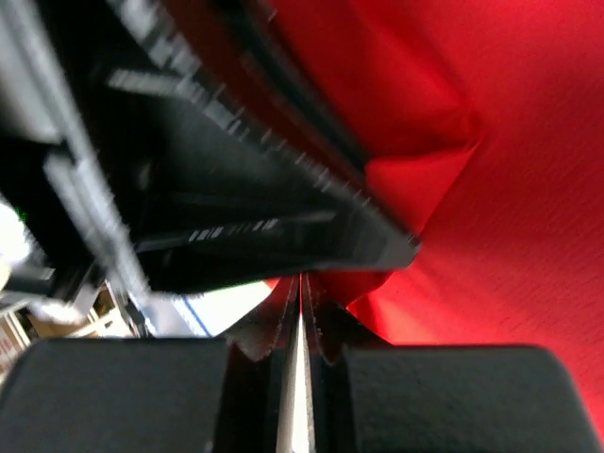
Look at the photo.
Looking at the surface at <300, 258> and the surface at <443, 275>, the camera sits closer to the surface at <300, 258>.
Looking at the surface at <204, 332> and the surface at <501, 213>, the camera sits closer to the surface at <501, 213>.
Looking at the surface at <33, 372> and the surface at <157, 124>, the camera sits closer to the surface at <33, 372>.
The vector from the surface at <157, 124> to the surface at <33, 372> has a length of 2.3 in.
